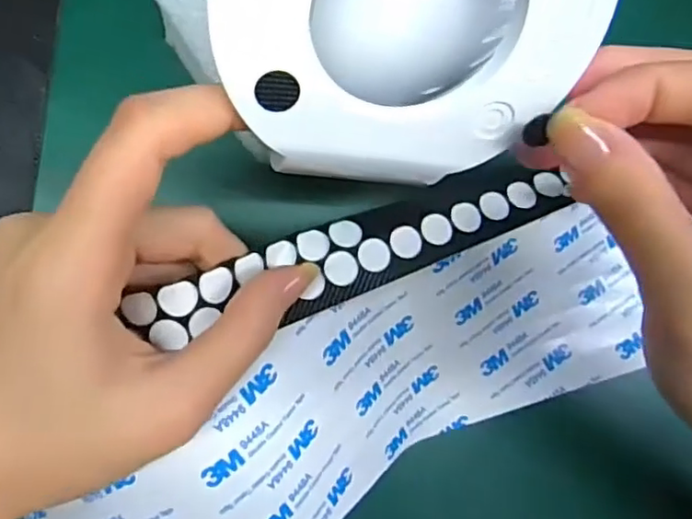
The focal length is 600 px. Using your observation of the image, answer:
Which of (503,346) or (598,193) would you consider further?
(503,346)

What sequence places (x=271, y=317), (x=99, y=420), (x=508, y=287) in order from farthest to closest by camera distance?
1. (x=508, y=287)
2. (x=271, y=317)
3. (x=99, y=420)

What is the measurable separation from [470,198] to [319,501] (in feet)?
0.36

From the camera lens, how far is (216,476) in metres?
0.17

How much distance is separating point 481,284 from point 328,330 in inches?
2.64

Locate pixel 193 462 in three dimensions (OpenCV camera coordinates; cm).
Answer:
(-4.3, 5.7, 16.9)

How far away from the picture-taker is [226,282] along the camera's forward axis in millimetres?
162

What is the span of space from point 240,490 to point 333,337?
0.05 metres

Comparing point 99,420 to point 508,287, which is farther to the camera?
point 508,287

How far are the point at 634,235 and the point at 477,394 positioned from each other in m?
0.12

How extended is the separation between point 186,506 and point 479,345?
122 millimetres

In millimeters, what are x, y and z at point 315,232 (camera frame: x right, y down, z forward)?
(-9, -8, 178)

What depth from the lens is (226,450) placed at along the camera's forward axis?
0.561 ft

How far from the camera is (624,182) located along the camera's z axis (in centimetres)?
13.2

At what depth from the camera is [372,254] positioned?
178 mm

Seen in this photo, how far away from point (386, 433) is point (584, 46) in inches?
5.70

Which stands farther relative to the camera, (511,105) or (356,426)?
(356,426)

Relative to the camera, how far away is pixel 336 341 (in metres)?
0.20

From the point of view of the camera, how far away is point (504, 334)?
0.781 feet

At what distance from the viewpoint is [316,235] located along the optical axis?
17.7 cm

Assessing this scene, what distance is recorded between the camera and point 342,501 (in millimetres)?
203

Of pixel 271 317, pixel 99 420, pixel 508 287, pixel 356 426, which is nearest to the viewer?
pixel 99 420

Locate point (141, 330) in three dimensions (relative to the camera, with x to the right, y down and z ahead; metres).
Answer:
(-0.055, 0.019, 0.159)
